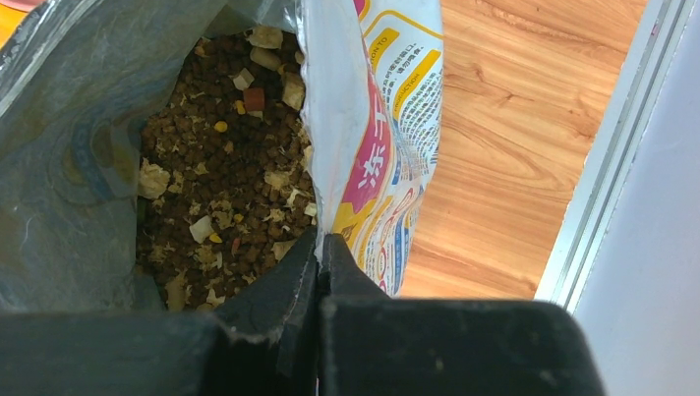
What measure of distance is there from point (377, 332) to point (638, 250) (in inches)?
20.83

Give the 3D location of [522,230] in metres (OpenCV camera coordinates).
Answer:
(0.178, 0.033, 0.439)

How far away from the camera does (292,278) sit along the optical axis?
0.320ft

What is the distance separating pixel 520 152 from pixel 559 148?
0.043m

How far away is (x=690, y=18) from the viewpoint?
1.489ft

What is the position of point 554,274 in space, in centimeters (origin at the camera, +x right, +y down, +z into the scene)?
(22.4, 8.4, 46.7)

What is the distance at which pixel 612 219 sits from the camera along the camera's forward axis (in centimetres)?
50.3

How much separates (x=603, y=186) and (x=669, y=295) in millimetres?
125

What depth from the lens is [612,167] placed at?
0.469 metres

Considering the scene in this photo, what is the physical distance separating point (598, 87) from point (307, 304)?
1.471 ft

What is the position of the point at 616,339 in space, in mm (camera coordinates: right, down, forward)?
(284, 151, 456)

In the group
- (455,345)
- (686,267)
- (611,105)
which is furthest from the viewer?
(611,105)

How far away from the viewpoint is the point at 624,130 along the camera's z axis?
460 mm

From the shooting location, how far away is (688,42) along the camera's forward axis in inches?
17.94

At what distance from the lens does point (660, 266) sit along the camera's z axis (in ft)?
1.409

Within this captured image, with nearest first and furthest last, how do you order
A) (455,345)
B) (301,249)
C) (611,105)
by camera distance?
(455,345) → (301,249) → (611,105)

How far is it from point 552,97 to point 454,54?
0.110 meters

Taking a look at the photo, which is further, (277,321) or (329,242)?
(329,242)

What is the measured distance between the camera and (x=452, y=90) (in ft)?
1.335

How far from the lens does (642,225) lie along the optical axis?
18.18 inches

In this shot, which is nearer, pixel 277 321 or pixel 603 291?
pixel 277 321

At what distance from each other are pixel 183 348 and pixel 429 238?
406 millimetres

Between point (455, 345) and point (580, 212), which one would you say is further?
point (580, 212)
